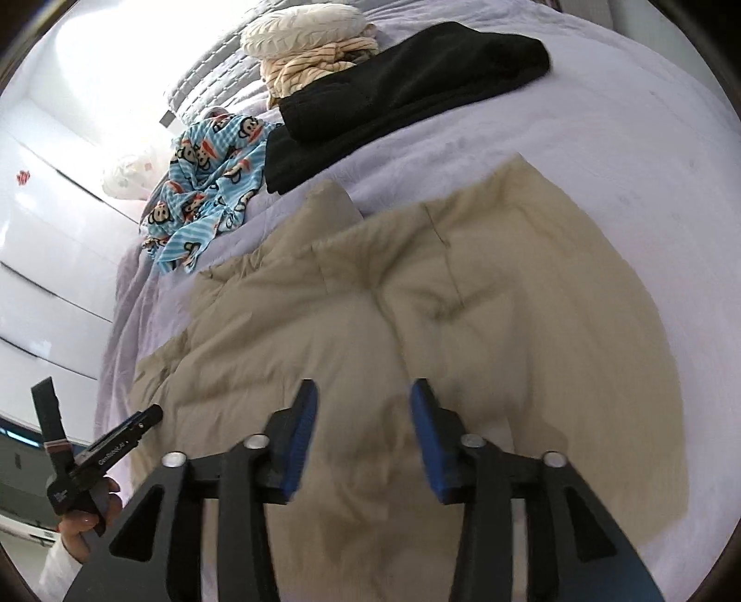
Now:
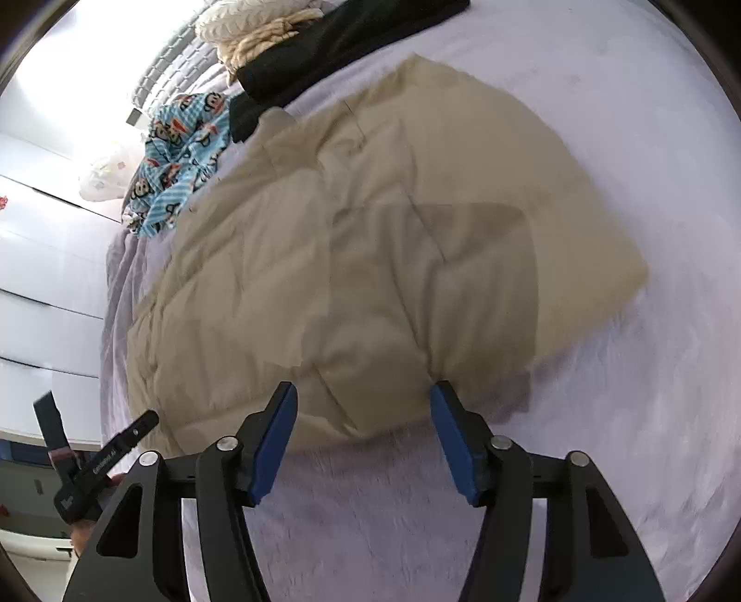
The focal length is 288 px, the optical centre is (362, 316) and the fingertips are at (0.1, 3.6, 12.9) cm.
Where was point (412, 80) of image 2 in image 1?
[518, 202]
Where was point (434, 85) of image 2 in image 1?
[545, 220]
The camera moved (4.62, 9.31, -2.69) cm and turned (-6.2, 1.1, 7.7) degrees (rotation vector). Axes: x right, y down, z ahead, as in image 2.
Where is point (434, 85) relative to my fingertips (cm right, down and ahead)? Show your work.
Same point in image 1: (545, 220)
Lens distortion: too large to triangulate
Estimated depth ≈ 16.4 cm
Right of the camera ≈ 5.5 cm
Down from the camera ≈ -17.8 cm
Offset = (right, down, depth) - fingertips = (5.5, -17.8, 16.4) - (0.1, 3.6, 12.9) = (5.4, -21.4, 3.5) cm
Would closing now pinch that exact spot? no
